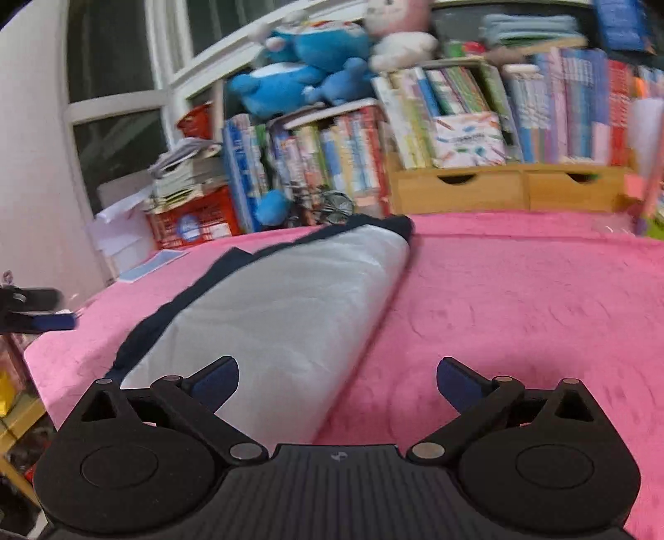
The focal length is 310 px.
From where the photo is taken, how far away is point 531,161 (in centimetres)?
43.3

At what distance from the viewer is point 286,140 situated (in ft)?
1.97

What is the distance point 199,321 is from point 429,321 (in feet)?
0.64

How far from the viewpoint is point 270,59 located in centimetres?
56.2

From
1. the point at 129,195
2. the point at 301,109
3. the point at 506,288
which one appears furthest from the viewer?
the point at 129,195

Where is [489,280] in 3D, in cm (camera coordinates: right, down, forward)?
(15.2, -0.9, 28.7)

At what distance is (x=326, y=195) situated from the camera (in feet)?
2.08

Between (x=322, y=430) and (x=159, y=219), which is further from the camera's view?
(x=159, y=219)

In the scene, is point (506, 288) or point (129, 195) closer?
point (506, 288)

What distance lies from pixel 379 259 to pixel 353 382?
0.411 feet

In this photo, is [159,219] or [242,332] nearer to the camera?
[242,332]

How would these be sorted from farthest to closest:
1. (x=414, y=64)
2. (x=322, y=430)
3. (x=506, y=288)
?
(x=414, y=64), (x=506, y=288), (x=322, y=430)

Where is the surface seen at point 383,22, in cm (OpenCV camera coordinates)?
(9.4, -54.5, 46.1)

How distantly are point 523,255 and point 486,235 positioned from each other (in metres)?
0.09

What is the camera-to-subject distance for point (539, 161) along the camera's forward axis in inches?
16.74

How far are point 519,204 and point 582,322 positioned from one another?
0.33 m

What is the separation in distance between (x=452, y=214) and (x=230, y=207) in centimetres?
47.8

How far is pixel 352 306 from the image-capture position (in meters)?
0.23

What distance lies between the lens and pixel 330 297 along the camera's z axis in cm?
24.1

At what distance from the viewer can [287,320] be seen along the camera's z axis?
0.23m

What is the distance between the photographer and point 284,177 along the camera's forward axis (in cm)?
63.5

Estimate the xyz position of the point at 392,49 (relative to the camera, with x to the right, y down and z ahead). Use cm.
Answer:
(10.8, -47.0, 47.3)

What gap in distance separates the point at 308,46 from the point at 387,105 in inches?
7.94
